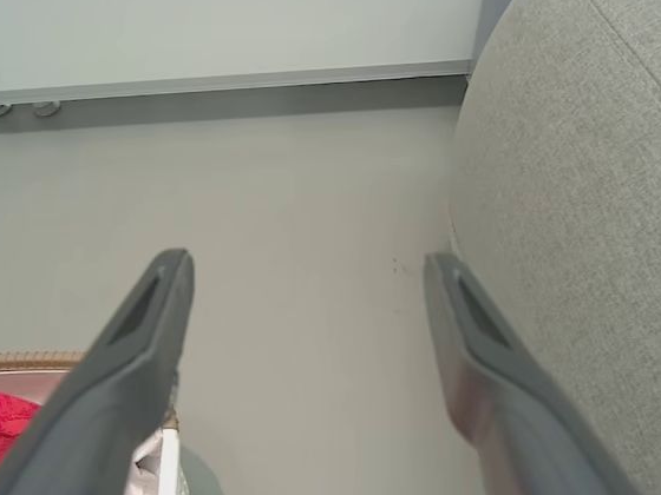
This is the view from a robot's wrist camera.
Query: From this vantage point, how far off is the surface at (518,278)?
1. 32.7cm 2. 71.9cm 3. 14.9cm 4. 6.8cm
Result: 1
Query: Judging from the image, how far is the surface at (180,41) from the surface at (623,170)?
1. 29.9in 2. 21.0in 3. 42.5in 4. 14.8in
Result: 2
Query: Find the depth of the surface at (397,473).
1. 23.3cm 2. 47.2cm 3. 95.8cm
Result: 2
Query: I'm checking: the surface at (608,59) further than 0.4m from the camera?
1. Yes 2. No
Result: 2
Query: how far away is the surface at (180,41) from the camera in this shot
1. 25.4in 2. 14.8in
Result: 1
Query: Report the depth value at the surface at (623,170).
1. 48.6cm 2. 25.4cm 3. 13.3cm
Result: 2
